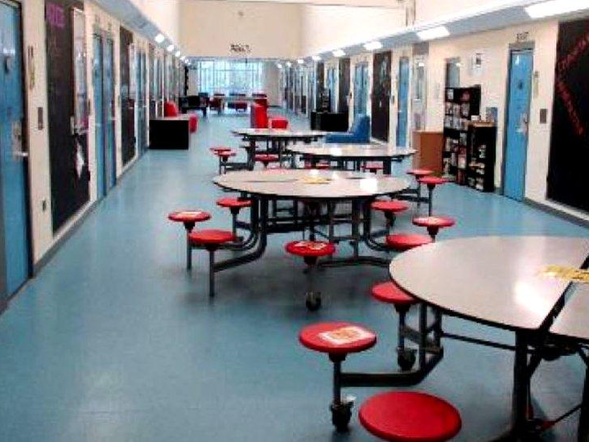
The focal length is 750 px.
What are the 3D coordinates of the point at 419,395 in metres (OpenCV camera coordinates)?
(0.43, 0.60, 2.55)

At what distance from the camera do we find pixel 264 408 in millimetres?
3411

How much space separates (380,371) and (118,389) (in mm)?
1306

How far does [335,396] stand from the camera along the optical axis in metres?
3.16

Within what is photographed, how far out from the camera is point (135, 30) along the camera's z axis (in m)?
13.1

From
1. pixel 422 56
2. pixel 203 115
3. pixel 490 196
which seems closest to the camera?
pixel 490 196

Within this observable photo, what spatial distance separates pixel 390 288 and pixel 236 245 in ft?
8.33

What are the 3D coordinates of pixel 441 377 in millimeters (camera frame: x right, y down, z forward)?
(746, 798, 3801)

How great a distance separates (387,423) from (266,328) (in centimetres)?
224

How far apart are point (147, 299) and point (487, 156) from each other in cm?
658

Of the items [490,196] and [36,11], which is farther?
[490,196]

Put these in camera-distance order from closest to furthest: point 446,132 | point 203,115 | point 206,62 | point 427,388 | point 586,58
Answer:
point 427,388 → point 586,58 → point 446,132 → point 203,115 → point 206,62

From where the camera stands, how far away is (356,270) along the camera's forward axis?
19.6 feet

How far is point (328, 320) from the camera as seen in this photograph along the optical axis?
15.4ft

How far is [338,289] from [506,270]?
8.07 feet

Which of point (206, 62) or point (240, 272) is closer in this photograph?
point (240, 272)

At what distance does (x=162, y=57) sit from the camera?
812 inches

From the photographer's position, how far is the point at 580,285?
2.81 meters

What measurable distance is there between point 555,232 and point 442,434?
19.2ft

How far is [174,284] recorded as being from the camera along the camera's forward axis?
5505 millimetres

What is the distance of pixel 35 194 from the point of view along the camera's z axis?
5.79m

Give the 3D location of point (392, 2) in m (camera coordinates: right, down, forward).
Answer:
(1.59, -3.54, 12.16)

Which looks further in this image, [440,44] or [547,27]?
[440,44]
